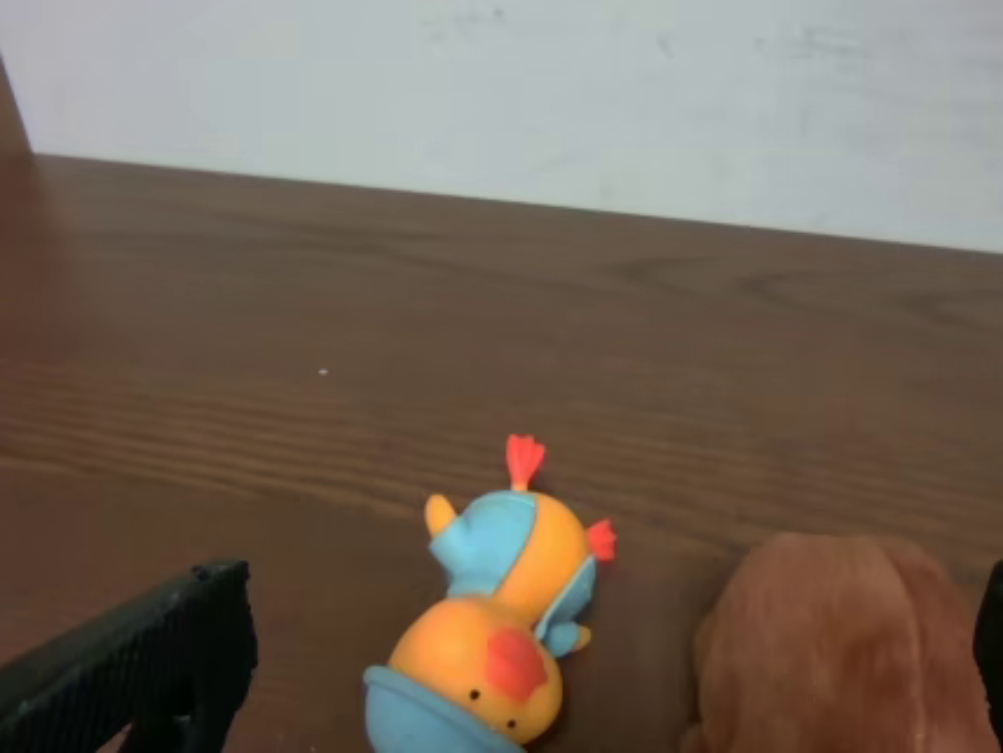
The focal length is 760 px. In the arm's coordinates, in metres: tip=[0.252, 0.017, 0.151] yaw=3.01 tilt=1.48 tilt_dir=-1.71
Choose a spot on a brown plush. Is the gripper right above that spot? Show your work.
Brown plush: at (830, 639)
Spot straight below the gripper: below the image
Error right in the image ~ 0.064 m
Error up in the image ~ 0.059 m
Image right, in the arm's axes = (cos(yaw), sin(yaw)) = (cos(3.01), sin(3.01)) = (-0.991, 0.131)
Image up, in the arm's axes = (-sin(yaw), cos(yaw)) = (-0.131, -0.991)
Move = error right * image right + error up * image up = 0.064 * (-0.991, 0.131) + 0.059 * (-0.131, -0.991) = (-0.071, -0.050) m
New position = tip + move = (0.252, 0.017) + (-0.071, -0.050) = (0.181, -0.033) m
Length of the move = sqrt((-0.071)**2 + (-0.050)**2) = 0.087 m
Lined up (within 0.02 m)? 0.087 >= 0.02, so no
